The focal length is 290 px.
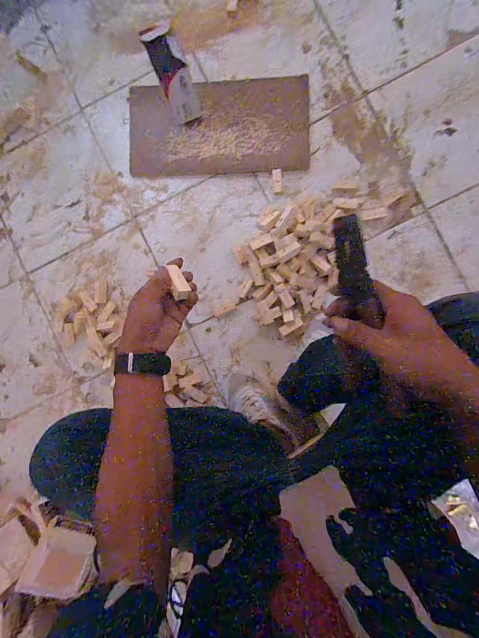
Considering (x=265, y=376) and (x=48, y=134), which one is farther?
(x=48, y=134)

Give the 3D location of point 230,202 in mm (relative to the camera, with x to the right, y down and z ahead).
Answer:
(-20, -275, 687)

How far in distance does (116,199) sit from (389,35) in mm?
718

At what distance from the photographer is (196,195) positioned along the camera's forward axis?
68.7 cm

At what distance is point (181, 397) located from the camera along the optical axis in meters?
0.664

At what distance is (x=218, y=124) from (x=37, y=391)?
764 millimetres

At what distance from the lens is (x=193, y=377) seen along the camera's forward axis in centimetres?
67.4

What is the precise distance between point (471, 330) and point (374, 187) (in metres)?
0.463

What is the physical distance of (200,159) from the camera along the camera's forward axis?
67.6 cm

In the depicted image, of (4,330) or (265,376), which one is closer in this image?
(265,376)

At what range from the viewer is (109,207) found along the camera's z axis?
69.7 cm

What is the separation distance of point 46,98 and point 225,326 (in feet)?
2.294

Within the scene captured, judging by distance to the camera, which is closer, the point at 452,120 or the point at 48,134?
the point at 452,120

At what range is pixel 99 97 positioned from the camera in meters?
0.691

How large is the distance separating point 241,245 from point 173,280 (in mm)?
311

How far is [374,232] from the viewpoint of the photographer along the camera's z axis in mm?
662

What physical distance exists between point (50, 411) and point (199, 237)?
55.0 cm

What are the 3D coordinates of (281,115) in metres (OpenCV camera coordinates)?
(0.093, -0.447, 0.644)

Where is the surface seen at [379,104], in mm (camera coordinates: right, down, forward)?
(314, -480, 653)

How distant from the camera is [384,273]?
666 millimetres

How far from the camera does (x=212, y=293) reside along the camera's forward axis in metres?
0.690
